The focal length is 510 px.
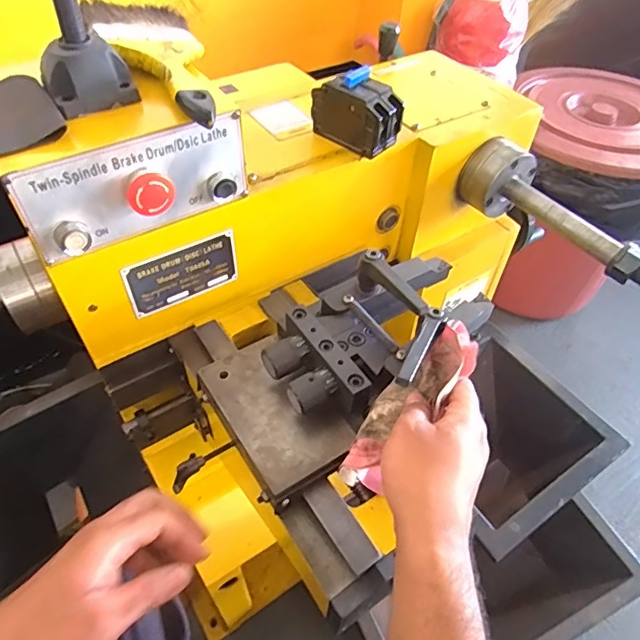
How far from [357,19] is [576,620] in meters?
1.232

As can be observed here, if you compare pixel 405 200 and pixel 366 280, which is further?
pixel 405 200

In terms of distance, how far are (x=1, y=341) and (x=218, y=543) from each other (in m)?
0.806

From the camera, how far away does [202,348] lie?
556 millimetres

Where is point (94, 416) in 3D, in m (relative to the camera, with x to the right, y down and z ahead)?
(-0.375, 0.160, 0.841)

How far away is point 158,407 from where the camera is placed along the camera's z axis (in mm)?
598

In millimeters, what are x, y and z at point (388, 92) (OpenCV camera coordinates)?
(74, -248, 552)

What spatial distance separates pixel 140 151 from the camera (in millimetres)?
419

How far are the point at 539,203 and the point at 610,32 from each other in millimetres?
1787

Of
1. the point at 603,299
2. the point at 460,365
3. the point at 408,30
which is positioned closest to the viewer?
the point at 460,365

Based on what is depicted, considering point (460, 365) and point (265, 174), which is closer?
point (460, 365)

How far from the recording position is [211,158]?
0.463m

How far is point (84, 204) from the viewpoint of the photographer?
42.1 centimetres

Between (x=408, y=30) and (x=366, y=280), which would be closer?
(x=366, y=280)

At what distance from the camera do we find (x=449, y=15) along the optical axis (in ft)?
3.295

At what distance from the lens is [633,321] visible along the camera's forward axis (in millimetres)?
1475

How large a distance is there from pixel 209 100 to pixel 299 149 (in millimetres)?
181

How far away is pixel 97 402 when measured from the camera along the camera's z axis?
32.94 inches

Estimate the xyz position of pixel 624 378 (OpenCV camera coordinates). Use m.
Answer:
(0.790, 0.151, 1.313)

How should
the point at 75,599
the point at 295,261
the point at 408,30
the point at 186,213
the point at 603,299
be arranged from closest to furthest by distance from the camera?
the point at 75,599
the point at 186,213
the point at 295,261
the point at 408,30
the point at 603,299

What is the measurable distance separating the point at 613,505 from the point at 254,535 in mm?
810

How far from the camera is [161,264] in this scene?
0.505 metres

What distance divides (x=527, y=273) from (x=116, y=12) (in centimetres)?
120.0
